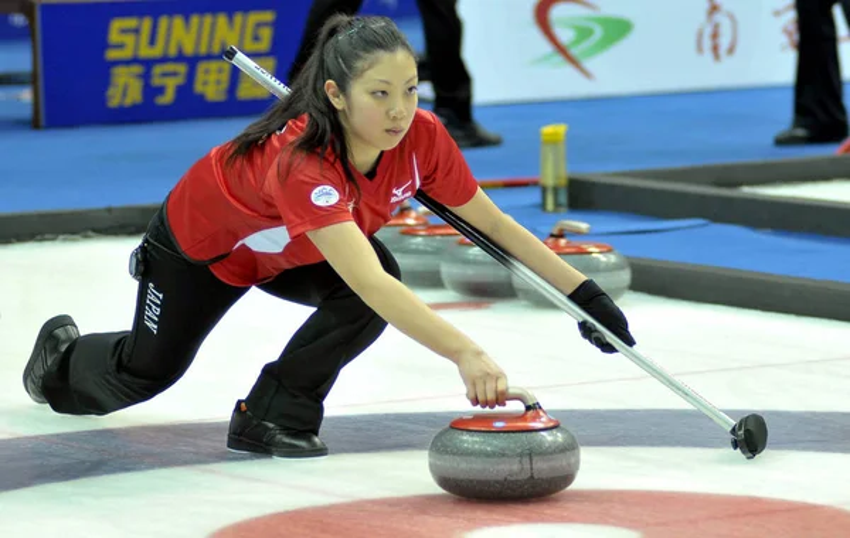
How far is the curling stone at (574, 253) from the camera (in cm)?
1032.8
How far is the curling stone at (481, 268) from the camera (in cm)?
1066.4
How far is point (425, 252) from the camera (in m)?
11.195
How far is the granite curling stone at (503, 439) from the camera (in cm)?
608.2
